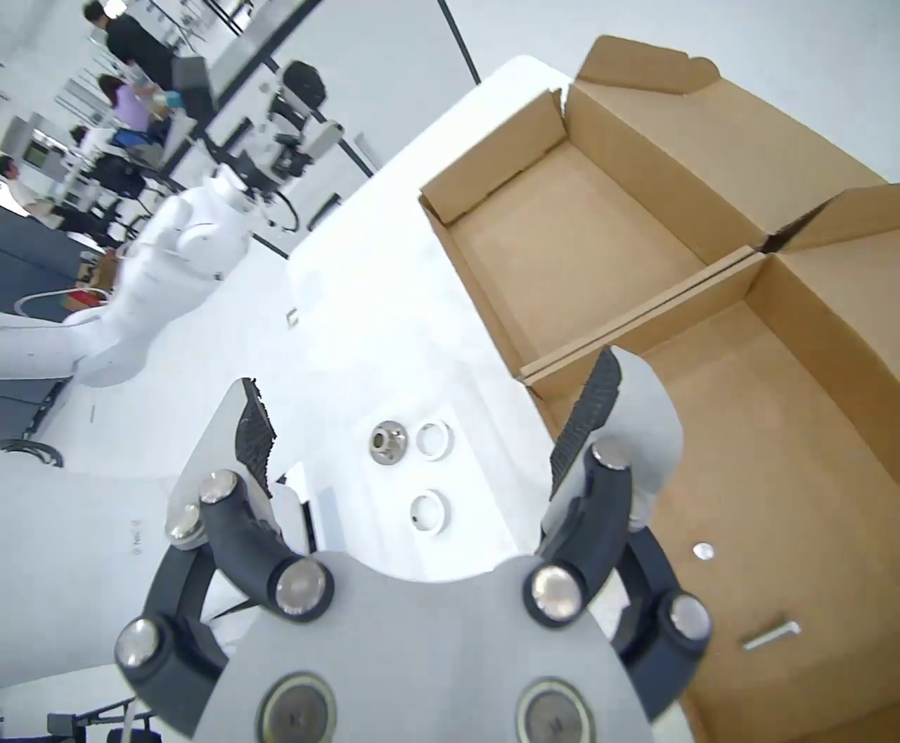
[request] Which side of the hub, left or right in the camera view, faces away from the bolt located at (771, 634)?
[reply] Left.
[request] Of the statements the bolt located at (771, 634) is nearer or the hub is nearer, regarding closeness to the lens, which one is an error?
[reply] The hub is nearer.
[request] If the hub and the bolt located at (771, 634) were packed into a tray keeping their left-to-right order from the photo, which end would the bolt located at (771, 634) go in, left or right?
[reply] Right.
